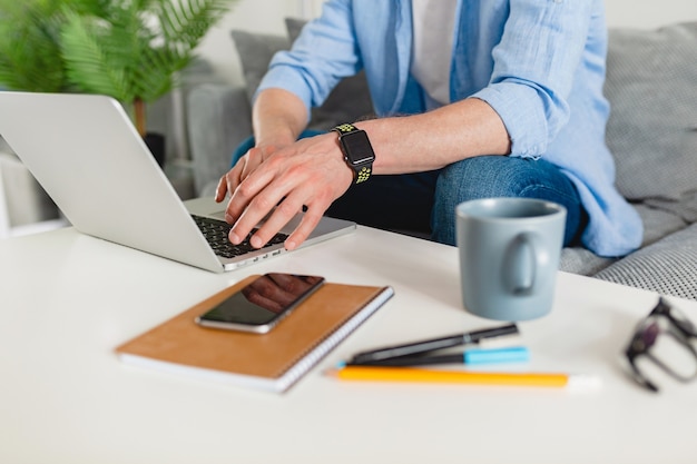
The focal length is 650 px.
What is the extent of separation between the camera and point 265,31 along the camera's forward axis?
248 cm

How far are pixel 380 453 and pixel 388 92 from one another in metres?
0.99

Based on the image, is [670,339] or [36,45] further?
[36,45]

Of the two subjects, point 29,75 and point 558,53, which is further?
point 29,75

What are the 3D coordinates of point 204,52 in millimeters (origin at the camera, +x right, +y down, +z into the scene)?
(-590, -734, 2662)

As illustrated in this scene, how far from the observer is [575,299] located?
0.58 metres

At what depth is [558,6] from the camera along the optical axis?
2.87 feet

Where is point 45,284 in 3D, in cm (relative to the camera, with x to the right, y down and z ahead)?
(-32, 5, 68)

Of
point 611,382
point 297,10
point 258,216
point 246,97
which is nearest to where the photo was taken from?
point 611,382

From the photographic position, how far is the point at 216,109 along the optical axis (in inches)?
74.7

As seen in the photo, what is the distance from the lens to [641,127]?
4.26ft

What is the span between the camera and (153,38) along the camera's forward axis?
2.12 meters

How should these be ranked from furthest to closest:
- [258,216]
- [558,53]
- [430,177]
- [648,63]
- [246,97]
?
[246,97], [648,63], [430,177], [558,53], [258,216]

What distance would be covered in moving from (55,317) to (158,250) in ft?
0.53

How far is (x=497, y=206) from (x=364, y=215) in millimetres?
584

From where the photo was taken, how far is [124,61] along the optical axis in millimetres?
2055

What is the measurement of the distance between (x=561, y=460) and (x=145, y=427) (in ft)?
0.83

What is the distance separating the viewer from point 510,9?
958 millimetres

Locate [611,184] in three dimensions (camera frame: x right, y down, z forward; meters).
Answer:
(0.47, -0.09, 1.16)

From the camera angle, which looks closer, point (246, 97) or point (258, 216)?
point (258, 216)

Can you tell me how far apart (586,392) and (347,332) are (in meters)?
0.18

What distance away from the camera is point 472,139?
2.79 ft

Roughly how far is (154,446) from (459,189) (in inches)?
21.8
